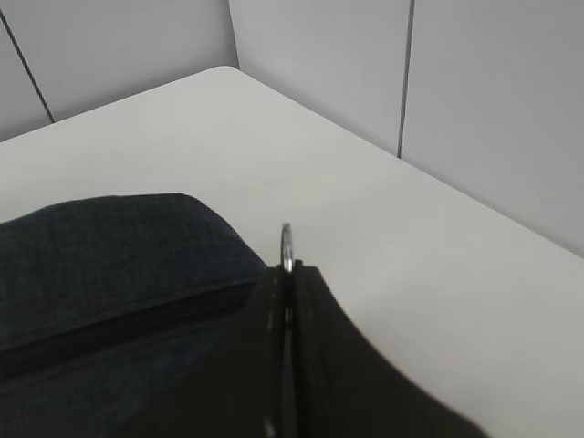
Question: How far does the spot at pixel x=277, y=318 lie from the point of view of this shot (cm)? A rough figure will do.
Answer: 9

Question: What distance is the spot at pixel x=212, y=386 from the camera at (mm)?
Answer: 67

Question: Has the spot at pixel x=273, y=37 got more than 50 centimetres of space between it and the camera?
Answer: Yes.

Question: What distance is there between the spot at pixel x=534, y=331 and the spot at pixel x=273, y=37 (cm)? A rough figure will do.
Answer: 53

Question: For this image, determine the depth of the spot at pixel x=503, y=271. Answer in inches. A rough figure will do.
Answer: 15

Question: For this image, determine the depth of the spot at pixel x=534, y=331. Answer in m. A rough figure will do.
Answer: 0.33

